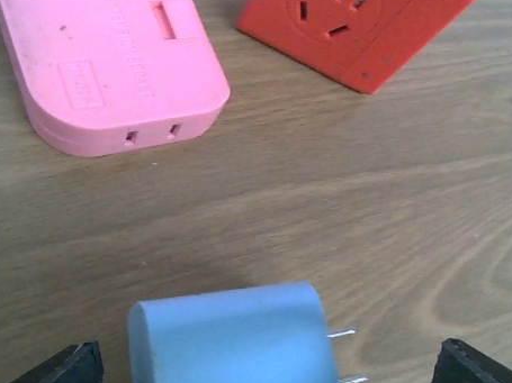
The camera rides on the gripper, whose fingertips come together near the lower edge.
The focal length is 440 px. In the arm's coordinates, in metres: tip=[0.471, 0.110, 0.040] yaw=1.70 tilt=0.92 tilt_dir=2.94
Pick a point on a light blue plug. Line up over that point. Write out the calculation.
Light blue plug: pixel (232, 377)
Spot straight below the gripper: (266, 370)
Error right in the picture: about -0.008 m
Error up in the picture: about -0.001 m
Picture right, in the arm's axes = (cos(yaw), sin(yaw)) = (cos(1.70), sin(1.70)) = (-0.129, 0.992)
Picture up, in the arm's axes = (-sin(yaw), cos(yaw)) = (-0.992, -0.129)
Move = error right * picture right + error up * picture up = -0.008 * (-0.129, 0.992) + (-0.001) * (-0.992, -0.129) = (0.002, -0.008) m
Goal = tip + move = (0.471, 0.110) + (0.002, -0.008) = (0.473, 0.102) m
Length of the move = sqrt(0.002^2 + (-0.008)^2) = 0.008 m
Already lined up (within 0.02 m)? 0.008 < 0.02, so yes
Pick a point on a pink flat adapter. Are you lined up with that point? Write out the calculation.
Pink flat adapter: pixel (101, 45)
Spot straight below the gripper: (266, 370)
Error right in the picture: about -0.044 m
Error up in the picture: about 0.082 m
Picture right, in the arm's axes = (cos(yaw), sin(yaw)) = (cos(1.70), sin(1.70)) = (-0.129, 0.992)
Picture up, in the arm's axes = (-sin(yaw), cos(yaw)) = (-0.992, -0.129)
Move = error right * picture right + error up * picture up = -0.044 * (-0.129, 0.992) + 0.082 * (-0.992, -0.129) = (-0.076, -0.054) m
Goal = tip + move = (0.471, 0.110) + (-0.076, -0.054) = (0.395, 0.056) m
Length of the move = sqrt((-0.076)^2 + (-0.054)^2) = 0.093 m
Lined up (within 0.02 m)? 0.093 >= 0.02, so no
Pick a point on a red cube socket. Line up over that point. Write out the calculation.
Red cube socket: pixel (360, 0)
Spot straight below the gripper: (266, 370)
Error right in the picture: about 0.029 m
Error up in the picture: about 0.110 m
Picture right, in the arm's axes = (cos(yaw), sin(yaw)) = (cos(1.70), sin(1.70)) = (-0.129, 0.992)
Picture up, in the arm's axes = (-sin(yaw), cos(yaw)) = (-0.992, -0.129)
Move = error right * picture right + error up * picture up = 0.029 * (-0.129, 0.992) + 0.110 * (-0.992, -0.129) = (-0.113, 0.015) m
Goal = tip + move = (0.471, 0.110) + (-0.113, 0.015) = (0.358, 0.125) m
Length of the move = sqrt((-0.113)^2 + 0.015^2) = 0.114 m
Already lined up (within 0.02 m)? 0.114 >= 0.02, so no
